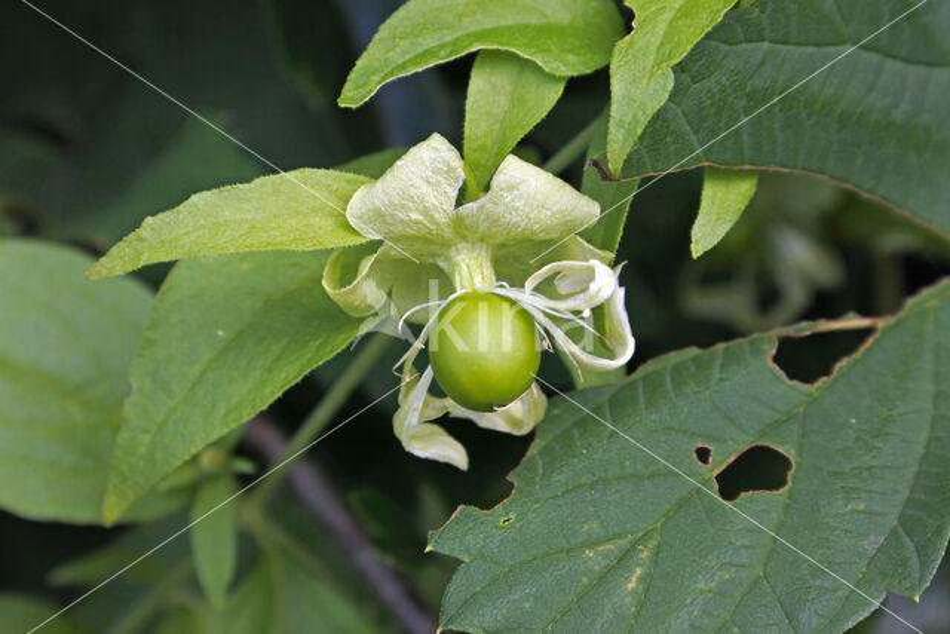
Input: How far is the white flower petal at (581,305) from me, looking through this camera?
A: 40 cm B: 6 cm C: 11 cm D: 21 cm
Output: C: 11 cm
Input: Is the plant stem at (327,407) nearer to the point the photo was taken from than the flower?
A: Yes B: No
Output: B: No
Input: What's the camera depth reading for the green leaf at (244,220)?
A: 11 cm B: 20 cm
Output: A: 11 cm
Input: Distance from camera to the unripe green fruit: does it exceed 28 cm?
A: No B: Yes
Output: A: No
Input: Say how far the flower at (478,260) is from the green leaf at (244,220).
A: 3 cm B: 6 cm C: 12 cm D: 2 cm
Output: D: 2 cm
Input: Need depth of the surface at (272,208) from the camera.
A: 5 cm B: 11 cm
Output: B: 11 cm
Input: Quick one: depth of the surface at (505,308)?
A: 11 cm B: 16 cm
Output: A: 11 cm
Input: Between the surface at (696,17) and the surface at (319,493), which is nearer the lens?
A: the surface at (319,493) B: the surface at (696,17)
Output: B: the surface at (696,17)
